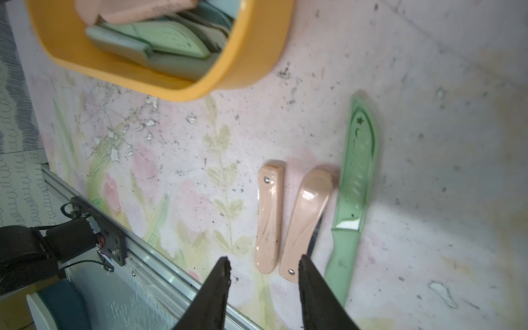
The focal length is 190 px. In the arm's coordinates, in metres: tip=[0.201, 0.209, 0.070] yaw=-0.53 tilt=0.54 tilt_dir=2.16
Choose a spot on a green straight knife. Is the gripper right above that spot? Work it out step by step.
Green straight knife: pixel (354, 194)
Going straight down, the gripper lands at: (296, 216)
Gap right in the image ~ 0.037 m
Gap up in the image ~ 0.024 m
Image right, in the arm's axes = (cos(yaw), sin(yaw)) = (cos(-0.53), sin(-0.53)) = (0.863, -0.506)
Image up, in the arm's axes = (-sin(yaw), cos(yaw)) = (0.506, 0.863)
Move = gap right * image right + gap up * image up = 0.037 * (0.863, -0.506) + 0.024 * (0.506, 0.863) = (0.044, 0.002) m
Goal = tip + move = (0.201, 0.209) + (0.044, 0.002) = (0.245, 0.211) m
Distance to move = sqrt(0.044**2 + 0.002**2) = 0.044 m
Lined up (within 0.02 m)? 0.044 >= 0.02, so no
